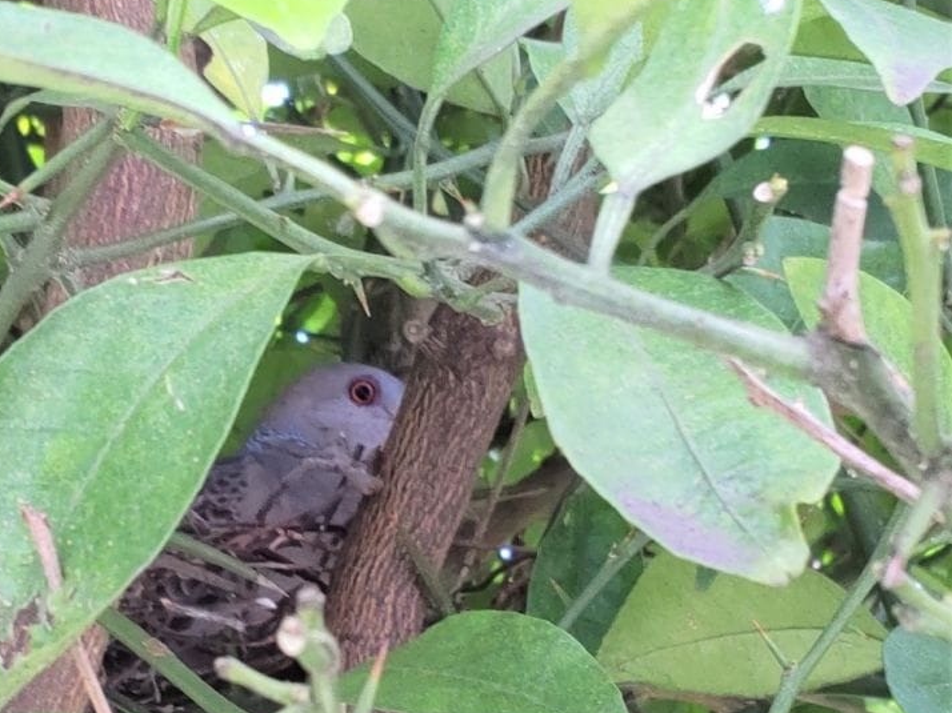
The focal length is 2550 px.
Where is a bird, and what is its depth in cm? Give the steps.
Position in the image: (264, 523)
Edge pixels: (140, 695), (376, 369)
Span in the image = sqrt((376 - 140)**2 + (695 - 369)**2) = 402 px
Physical span ~ 13.9 cm
Distance from the camera = focal length * physical span / span in the image = 2550 * 13.9 / 402 = 88.2 cm
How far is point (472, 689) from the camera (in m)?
0.496
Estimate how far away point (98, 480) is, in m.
0.388
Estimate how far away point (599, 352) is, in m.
0.379
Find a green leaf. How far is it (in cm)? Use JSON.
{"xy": [64, 461], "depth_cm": 39.0}
